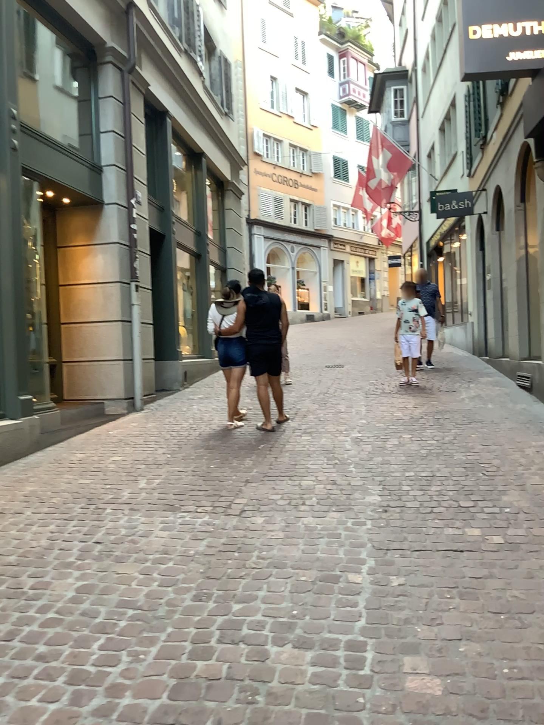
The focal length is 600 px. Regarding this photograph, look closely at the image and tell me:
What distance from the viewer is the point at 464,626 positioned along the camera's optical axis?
91.4 inches

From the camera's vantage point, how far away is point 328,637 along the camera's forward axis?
7.54ft

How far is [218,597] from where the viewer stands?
2.66m

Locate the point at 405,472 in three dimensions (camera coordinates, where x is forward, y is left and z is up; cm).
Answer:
(439, -98, -86)

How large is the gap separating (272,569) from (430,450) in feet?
7.87

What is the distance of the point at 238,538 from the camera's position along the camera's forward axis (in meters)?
3.34

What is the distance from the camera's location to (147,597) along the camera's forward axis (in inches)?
106

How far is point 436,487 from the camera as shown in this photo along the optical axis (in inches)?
158

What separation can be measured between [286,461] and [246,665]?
274cm

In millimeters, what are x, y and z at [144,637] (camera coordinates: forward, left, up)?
(2377, 498, -1114)

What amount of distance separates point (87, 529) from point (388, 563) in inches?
69.5

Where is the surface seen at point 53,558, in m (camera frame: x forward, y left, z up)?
(3.17, 1.14, -1.07)

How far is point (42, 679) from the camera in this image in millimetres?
2143

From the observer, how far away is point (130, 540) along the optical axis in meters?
3.36

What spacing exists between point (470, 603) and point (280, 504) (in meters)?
1.59

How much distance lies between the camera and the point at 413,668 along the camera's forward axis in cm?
208
